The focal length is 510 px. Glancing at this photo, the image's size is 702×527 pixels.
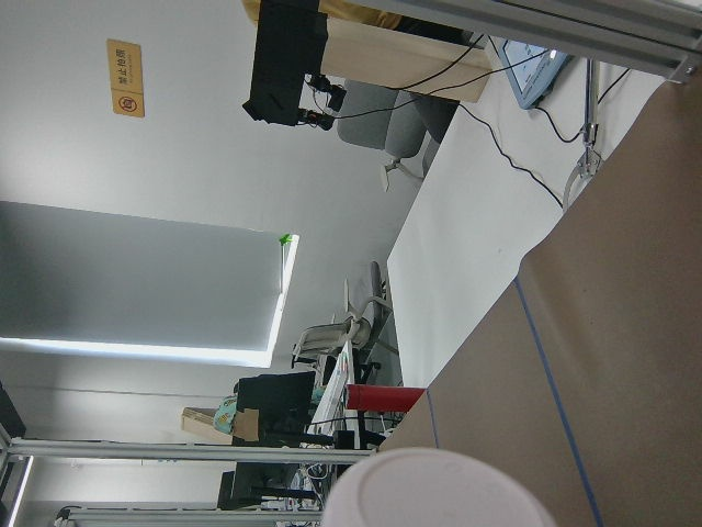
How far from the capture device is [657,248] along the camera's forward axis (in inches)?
21.37

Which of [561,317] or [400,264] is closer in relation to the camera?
[561,317]

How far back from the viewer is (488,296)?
3.601 ft

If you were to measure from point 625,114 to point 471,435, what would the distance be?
0.579m

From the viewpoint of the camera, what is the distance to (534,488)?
70.6cm

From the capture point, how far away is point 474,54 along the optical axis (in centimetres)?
120.3

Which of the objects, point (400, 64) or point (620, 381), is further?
point (400, 64)

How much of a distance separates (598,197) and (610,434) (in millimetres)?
286

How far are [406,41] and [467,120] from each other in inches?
10.13

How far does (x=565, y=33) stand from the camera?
1.545 ft

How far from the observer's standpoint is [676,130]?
533 mm

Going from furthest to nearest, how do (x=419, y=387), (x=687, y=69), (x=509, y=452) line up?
(x=419, y=387)
(x=509, y=452)
(x=687, y=69)

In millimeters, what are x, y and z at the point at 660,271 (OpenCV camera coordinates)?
(326, 10, 535)

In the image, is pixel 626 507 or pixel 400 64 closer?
pixel 626 507

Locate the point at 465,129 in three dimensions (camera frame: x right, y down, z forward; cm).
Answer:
(29.1, -34.2, 130.5)

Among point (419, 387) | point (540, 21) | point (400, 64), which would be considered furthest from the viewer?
point (419, 387)

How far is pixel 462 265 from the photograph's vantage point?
1.238 metres

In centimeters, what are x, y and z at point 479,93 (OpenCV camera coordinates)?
(30.9, -40.7, 123.1)

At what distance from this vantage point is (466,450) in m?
0.907

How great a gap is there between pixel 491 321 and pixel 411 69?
0.638 m

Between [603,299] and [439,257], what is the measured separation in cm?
77.7

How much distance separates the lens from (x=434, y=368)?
133.2 cm

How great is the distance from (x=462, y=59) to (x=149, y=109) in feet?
6.618
